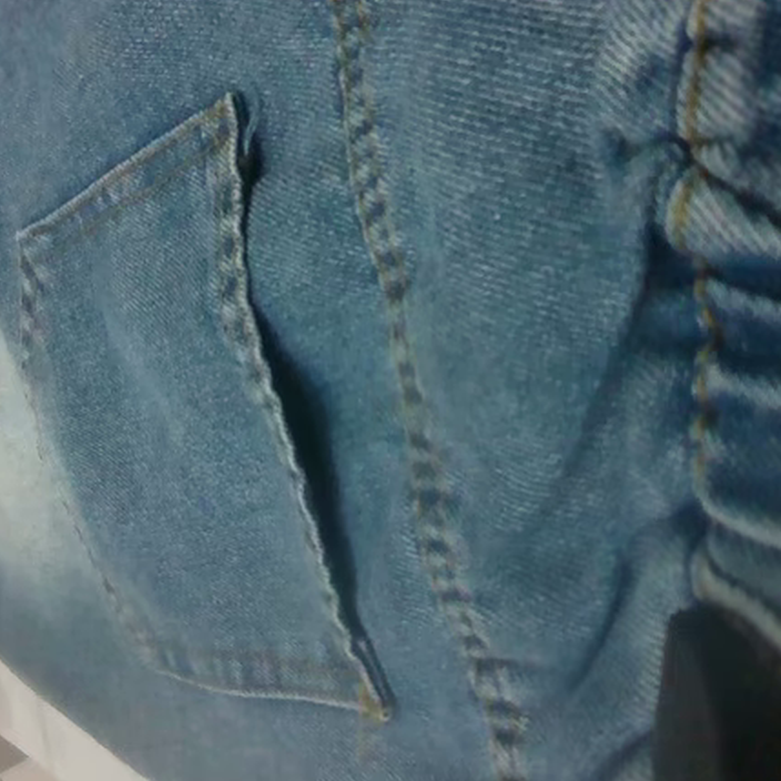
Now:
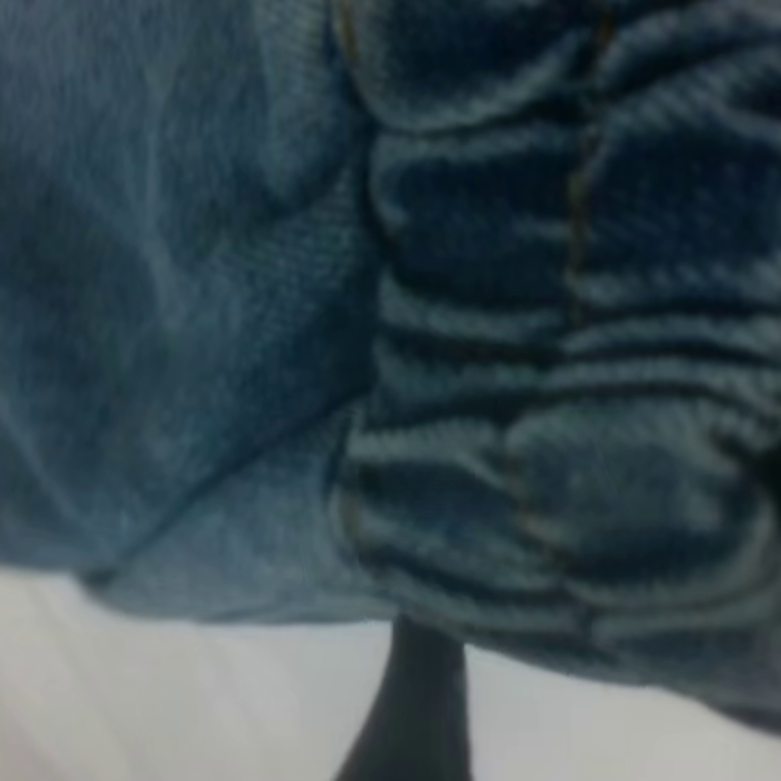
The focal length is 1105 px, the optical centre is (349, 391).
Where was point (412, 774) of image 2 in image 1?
on the gripper
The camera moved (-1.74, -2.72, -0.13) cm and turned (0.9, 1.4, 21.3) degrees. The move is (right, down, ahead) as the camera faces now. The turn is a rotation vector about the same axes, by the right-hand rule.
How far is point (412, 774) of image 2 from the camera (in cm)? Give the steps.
Match in image 1: it moves with the camera, so can't triangulate
Depth by eye ≈ 9.1 cm
